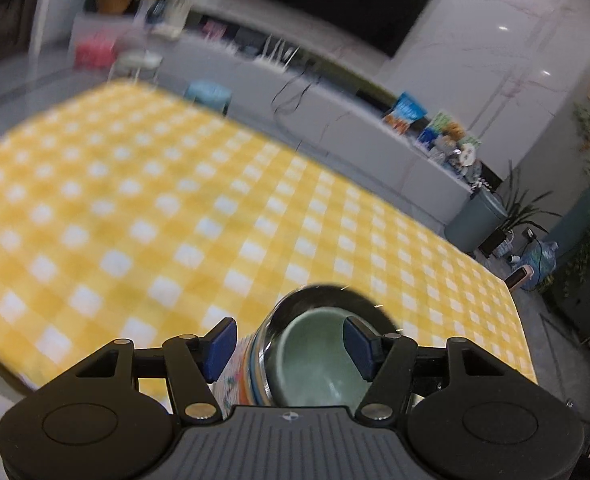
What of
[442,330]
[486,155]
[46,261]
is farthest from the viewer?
[486,155]

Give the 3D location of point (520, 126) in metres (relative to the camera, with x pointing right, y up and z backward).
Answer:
(1.541, 0.791, -1.515)

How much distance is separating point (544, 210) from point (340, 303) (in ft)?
7.717

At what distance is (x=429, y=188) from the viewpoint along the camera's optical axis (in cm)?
172.2

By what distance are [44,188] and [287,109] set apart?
5.002 ft

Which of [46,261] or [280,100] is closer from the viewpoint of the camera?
[46,261]

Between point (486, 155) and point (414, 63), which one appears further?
point (486, 155)

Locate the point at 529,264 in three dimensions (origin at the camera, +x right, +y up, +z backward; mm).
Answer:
(1901, -173, -1883)

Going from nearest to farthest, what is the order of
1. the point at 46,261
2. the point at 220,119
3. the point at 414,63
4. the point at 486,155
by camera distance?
the point at 46,261
the point at 220,119
the point at 414,63
the point at 486,155

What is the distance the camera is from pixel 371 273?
0.447 metres

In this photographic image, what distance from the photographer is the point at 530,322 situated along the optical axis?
160.9cm

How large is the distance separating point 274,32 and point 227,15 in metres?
0.341

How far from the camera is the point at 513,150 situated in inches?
64.19

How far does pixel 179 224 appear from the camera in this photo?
0.345 meters

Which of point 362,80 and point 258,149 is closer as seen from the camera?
point 258,149

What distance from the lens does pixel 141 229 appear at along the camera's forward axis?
1.031 ft

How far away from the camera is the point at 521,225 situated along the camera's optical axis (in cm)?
195.1

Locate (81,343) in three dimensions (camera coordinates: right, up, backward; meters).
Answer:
(-0.185, -0.088, -0.200)

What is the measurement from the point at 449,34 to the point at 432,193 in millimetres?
1042

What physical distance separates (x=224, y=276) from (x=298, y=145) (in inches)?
56.92

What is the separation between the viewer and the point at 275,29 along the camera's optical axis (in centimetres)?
153.3

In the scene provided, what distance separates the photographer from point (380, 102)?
171.7 cm

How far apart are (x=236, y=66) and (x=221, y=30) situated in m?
0.427
